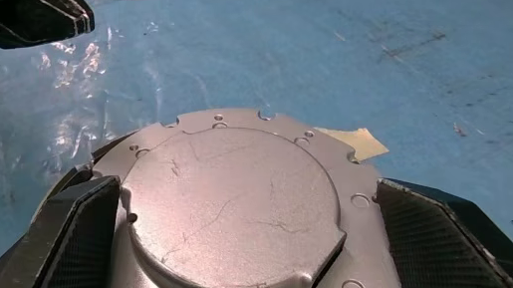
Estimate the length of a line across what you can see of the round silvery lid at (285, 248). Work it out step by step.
Real span ≈ 6.4 cm
Endpoints: (114, 253), (387, 246)
Span in the image = sqrt((387 - 114)^2 + (253 - 246)^2) = 273 px
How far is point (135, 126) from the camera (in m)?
0.207
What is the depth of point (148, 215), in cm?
9.3
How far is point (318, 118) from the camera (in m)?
0.199
